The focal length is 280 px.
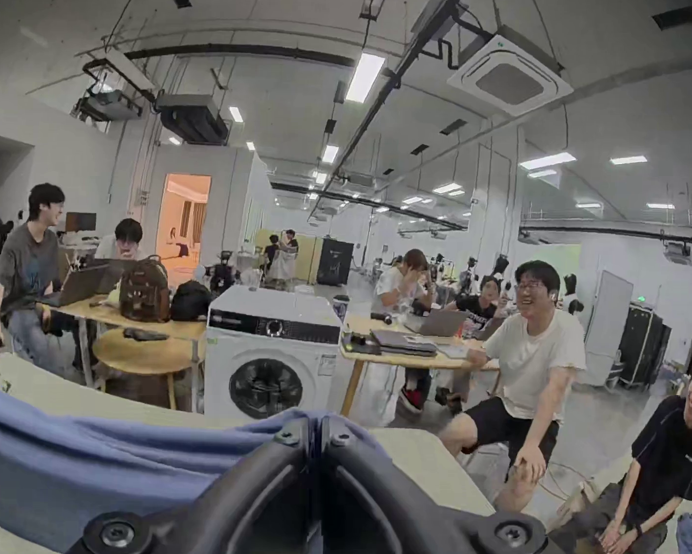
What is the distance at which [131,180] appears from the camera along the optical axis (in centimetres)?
429.5

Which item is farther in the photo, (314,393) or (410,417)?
(410,417)

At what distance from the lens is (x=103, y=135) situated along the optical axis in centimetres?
367.4

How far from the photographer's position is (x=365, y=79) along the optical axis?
3.012 meters

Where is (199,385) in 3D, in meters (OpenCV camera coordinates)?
(-0.782, 0.577, 1.276)

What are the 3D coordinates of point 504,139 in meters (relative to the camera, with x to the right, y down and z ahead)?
(3.880, -3.342, 5.584)

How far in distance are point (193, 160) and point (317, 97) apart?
3217 millimetres

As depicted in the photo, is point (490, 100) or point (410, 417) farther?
point (490, 100)

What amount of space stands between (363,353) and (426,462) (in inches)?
21.48

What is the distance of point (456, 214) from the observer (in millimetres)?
7404

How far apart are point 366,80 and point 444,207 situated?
5.279 meters

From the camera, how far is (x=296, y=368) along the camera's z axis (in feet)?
3.793

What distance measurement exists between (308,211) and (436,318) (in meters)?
6.392

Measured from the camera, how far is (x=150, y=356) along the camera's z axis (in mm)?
1248

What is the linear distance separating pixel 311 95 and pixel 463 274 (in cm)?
520.3

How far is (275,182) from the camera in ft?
23.686

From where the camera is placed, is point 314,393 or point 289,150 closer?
point 314,393

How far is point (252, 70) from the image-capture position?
4733 mm

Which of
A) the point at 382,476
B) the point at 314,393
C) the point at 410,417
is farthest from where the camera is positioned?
the point at 410,417

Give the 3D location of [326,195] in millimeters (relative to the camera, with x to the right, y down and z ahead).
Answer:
(-496, -2242, 7425)

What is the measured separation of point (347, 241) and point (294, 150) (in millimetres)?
2912

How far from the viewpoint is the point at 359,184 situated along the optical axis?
7856mm

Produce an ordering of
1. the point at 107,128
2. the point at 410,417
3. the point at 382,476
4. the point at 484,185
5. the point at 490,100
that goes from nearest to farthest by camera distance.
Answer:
the point at 382,476 < the point at 410,417 < the point at 490,100 < the point at 107,128 < the point at 484,185
